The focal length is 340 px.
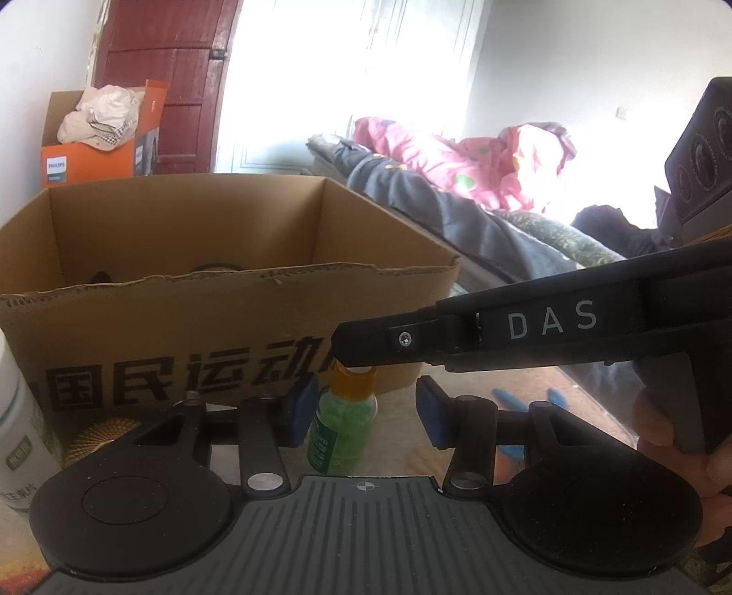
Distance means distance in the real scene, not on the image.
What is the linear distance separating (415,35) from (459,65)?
41.3 cm

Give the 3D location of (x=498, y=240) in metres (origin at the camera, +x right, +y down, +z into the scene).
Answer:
(0.201, -0.094, 0.498)

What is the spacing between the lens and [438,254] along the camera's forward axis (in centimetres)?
22.1

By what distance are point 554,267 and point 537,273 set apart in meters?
0.028

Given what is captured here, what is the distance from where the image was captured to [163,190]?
0.880ft

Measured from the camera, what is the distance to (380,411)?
231 mm

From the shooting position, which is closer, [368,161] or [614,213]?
[614,213]

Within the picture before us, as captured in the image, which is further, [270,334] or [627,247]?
[627,247]

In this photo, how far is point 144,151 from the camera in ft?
3.329

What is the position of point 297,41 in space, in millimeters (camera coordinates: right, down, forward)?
(-399, -1474, 1511)

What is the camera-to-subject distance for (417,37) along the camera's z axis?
5.734ft

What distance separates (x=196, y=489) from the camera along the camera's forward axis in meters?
0.052

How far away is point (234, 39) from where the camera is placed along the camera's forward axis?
1353 millimetres

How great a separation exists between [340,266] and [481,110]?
2.993 metres

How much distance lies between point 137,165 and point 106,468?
130.0 centimetres

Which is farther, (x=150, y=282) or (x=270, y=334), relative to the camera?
(x=270, y=334)

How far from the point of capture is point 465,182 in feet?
2.562

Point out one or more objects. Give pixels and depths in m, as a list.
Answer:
- small green bottle [343,430]: 0.144 m
- open cardboard box [229,293]: 0.138 m
